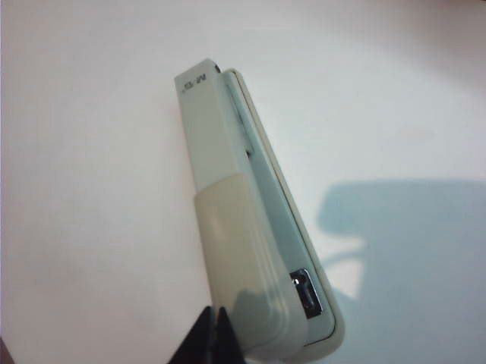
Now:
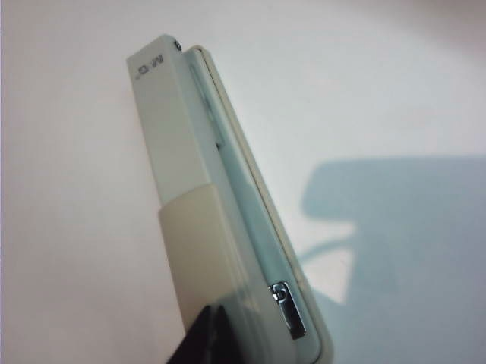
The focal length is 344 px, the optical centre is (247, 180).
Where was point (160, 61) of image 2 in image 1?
[203, 78]
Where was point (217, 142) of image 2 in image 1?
[248, 150]
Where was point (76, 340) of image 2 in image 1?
[112, 322]
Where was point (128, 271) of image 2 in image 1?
[163, 260]
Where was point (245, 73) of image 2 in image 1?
[273, 92]
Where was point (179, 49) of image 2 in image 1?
[218, 71]
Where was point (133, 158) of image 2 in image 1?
[170, 162]
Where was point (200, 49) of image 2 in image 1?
[234, 72]
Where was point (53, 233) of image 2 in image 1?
[94, 226]
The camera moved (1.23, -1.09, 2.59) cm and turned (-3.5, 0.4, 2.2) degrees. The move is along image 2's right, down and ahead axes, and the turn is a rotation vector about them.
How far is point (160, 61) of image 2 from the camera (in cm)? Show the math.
Match in image 1: (203, 78)
Lens distortion: small
Without the rotation = (203, 78) rotated by (3.5, -0.4, -2.2) degrees = (195, 56)
Parallax in x = 195 - 160 = 35 px
Pixels from centre = 195 - 247 = -52 px
Depth = (focal length * move right - pixels from centre * move ahead) / parallax = (344 * 1.23 - (-52) * 2.59) / 35 = (423.12 - (-134.68)) / 35 = 557.8 / 35 = 15.9 cm
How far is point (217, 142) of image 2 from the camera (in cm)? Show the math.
Match in image 1: (248, 150)
Lens distortion: small
Without the rotation = (248, 150) rotated by (3.5, -0.4, -2.2) degrees = (244, 129)
Parallax in x = 244 - 217 = 27 px
Pixels from centre = 244 - 247 = -3 px
Depth = (focal length * move right - pixels from centre * move ahead) / parallax = (344 * 1.23 - (-3) * 2.59) / 27 = (423.12 - (-7.77)) / 27 = 430.89 / 27 = 16.0 cm
